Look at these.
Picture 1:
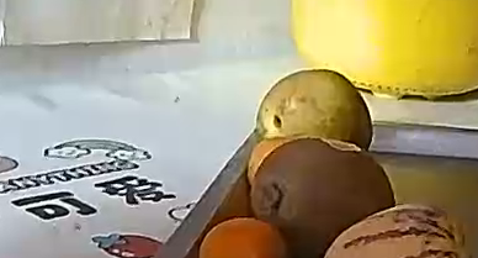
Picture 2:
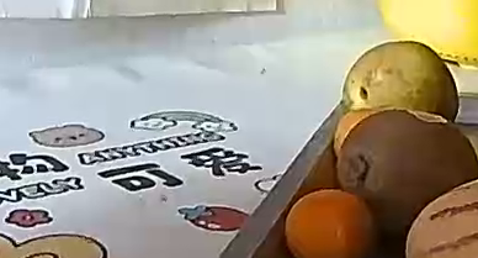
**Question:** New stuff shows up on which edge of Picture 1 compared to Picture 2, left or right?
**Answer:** Right

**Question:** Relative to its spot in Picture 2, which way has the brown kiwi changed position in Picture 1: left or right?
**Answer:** Left

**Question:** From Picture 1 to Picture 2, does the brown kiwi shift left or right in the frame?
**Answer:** Right

